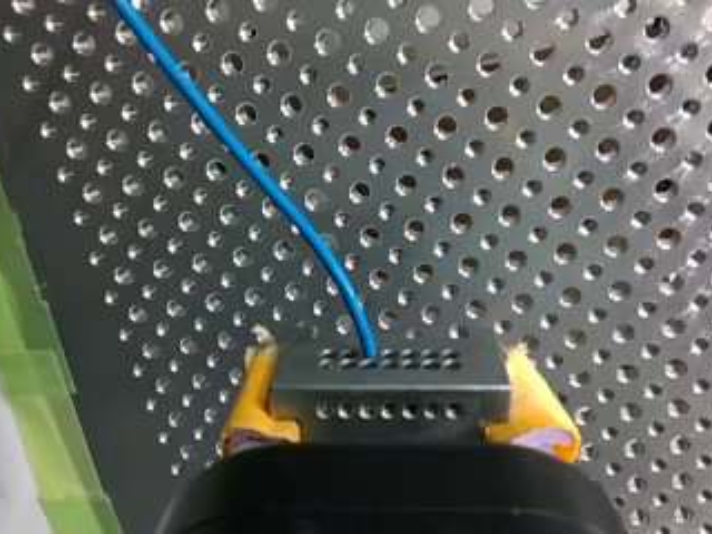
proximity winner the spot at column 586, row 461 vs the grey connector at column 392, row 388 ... The grey connector at column 392, row 388.
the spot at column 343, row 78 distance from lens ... 0.27m.
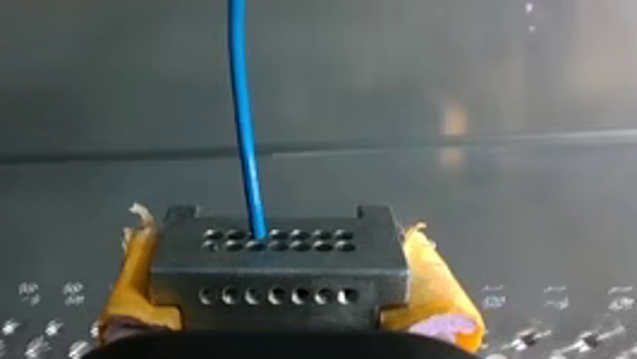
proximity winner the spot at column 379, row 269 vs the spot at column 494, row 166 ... The spot at column 379, row 269.
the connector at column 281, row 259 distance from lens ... 0.11m.
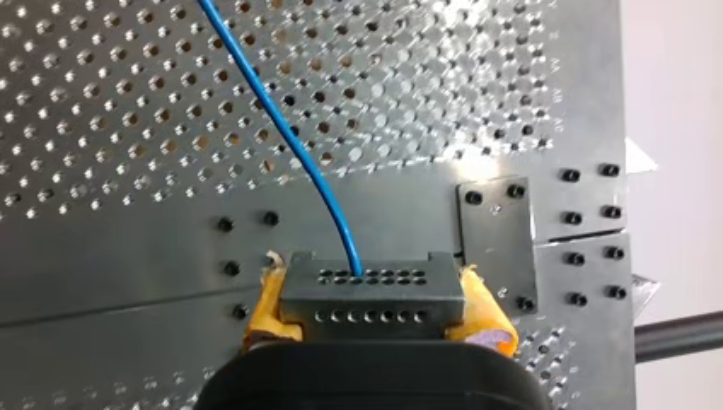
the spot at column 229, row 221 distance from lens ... 0.34m.
